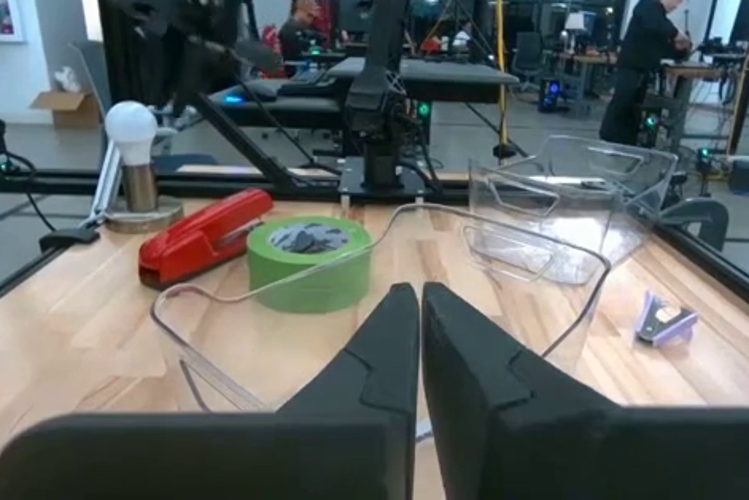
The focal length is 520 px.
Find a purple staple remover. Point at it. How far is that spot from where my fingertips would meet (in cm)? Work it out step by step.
Where the fingertips would meet: pixel (421, 305), depth ≈ 10.9 cm
Purple staple remover: pixel (660, 327), depth ≈ 43.9 cm
Forward = object depth - fingertip depth = 43.9 - 10.9 = 33.0 cm
Right of the fingertips ≈ 23.7 cm
Down from the fingertips ≈ 7.6 cm
Distance = √(forward² + right² + down²) = √(33.0² + 23.7² + 7.6²) = 41.3 cm
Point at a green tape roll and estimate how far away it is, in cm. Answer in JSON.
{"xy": [329, 238], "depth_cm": 51.2}
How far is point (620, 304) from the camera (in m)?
0.50
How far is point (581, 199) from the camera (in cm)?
56.9
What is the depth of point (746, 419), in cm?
3.6
